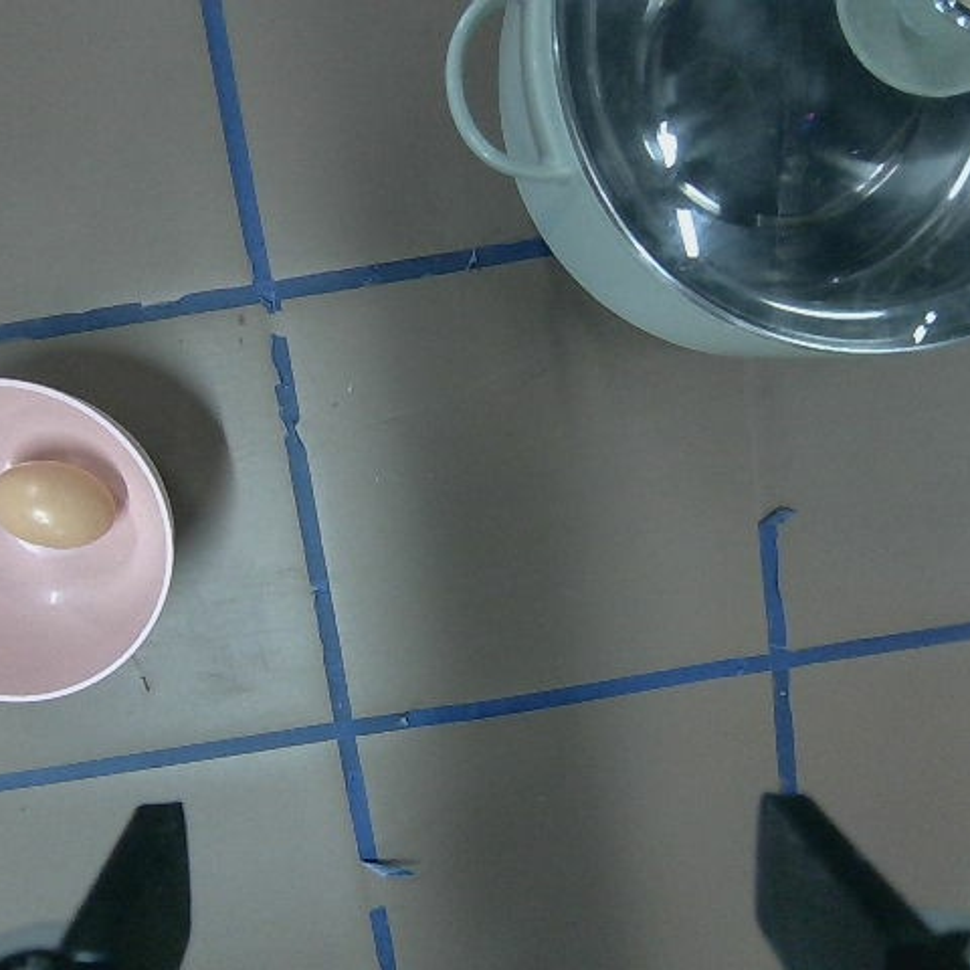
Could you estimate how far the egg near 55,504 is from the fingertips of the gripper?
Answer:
0.344 meters
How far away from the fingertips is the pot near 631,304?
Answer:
0.268 meters
